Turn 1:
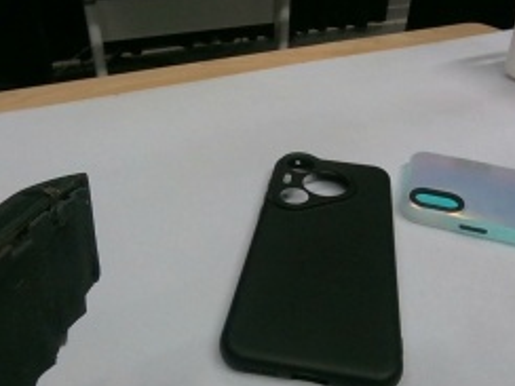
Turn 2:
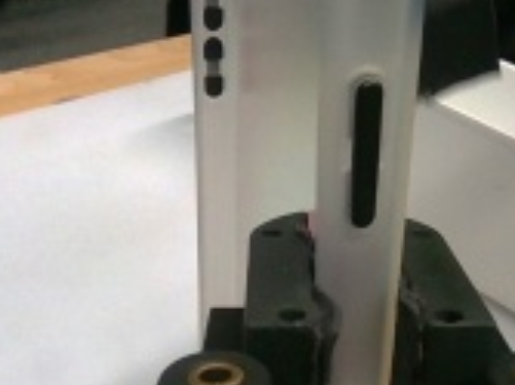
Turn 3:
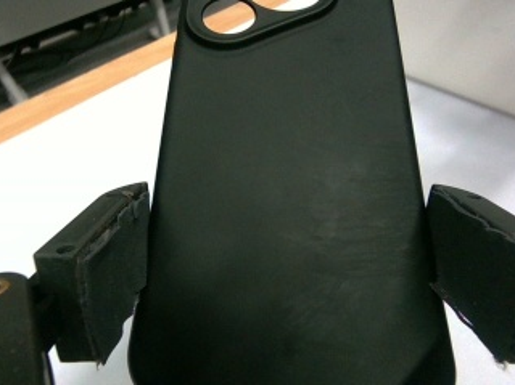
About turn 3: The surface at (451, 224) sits 3.3in from the camera.
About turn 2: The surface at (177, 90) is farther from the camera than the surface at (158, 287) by 7.7in.
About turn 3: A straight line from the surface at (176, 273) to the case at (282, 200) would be 1.3in long.
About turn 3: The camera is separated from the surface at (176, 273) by 3.6in.
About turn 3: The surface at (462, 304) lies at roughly 3.1in from the camera.
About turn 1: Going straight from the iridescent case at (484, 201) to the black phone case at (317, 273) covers 5.1in.
